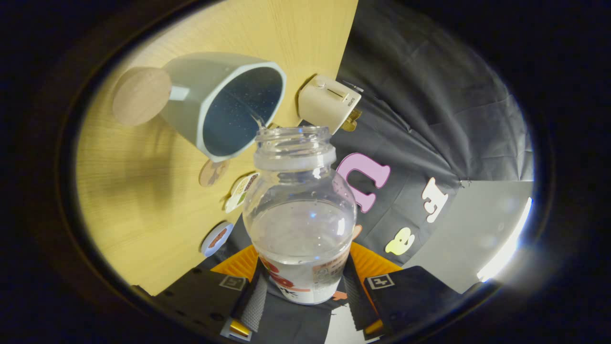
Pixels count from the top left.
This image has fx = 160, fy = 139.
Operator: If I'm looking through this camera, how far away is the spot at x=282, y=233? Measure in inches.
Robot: 3.0 in
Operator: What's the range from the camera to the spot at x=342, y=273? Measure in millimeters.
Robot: 102 mm
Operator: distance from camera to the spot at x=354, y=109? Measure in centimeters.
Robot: 46.0 cm
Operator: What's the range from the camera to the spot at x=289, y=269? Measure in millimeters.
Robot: 79 mm
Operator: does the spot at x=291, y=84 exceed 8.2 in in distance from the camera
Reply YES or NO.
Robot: YES
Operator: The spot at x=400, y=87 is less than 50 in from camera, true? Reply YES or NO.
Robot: YES
